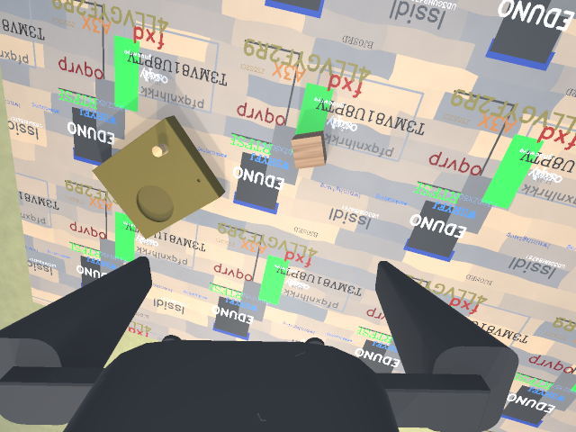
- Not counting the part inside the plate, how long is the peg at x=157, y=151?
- around 1.6 centimeters
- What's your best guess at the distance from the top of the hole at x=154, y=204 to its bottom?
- around 0.5 centimeters
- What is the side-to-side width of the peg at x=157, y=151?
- around 1.3 centimeters
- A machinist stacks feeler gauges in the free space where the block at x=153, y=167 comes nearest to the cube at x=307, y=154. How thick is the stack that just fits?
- around 10.7 centimeters
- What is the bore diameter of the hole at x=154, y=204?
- around 5.2 centimeters
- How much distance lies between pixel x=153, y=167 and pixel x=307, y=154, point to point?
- around 19.5 centimeters
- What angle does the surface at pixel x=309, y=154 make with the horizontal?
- around 0°
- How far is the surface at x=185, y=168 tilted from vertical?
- around 90°
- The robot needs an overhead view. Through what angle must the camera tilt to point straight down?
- around 26°
